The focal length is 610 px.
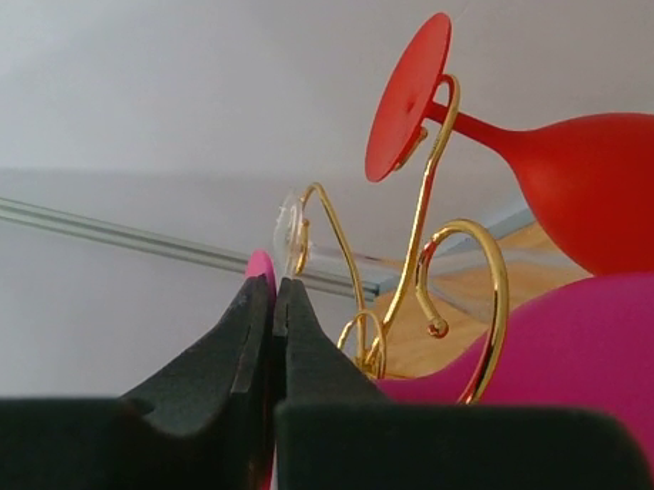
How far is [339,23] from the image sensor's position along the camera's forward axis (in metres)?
0.489

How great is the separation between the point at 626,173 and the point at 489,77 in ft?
0.995

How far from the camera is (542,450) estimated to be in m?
0.033

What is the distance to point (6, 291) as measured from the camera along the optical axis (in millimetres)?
998

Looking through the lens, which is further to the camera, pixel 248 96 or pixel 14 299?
pixel 14 299

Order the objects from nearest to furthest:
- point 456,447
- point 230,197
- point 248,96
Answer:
point 456,447 → point 248,96 → point 230,197

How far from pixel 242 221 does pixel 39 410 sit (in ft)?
3.058

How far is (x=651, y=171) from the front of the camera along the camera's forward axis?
9.89 inches

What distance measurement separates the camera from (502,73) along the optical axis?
52.1cm

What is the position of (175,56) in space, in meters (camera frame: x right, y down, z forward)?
(-0.143, -0.178, 0.562)

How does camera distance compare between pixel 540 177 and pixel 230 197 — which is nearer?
pixel 540 177

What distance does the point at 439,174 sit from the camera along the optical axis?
0.722m

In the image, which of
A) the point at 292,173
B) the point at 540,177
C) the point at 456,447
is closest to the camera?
the point at 456,447

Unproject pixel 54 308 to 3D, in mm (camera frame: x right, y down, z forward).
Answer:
(-458, 106, 1017)

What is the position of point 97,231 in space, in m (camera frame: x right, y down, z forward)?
(-0.400, -0.024, 1.053)

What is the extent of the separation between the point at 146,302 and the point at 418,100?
919mm

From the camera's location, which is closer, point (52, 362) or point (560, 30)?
point (560, 30)

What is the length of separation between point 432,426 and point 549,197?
9.76 inches

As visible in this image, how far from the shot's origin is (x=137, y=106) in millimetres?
658

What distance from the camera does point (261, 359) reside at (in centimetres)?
9.4

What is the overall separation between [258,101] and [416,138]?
41.5cm

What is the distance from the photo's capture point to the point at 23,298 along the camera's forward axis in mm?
1005

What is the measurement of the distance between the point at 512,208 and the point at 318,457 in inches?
30.77
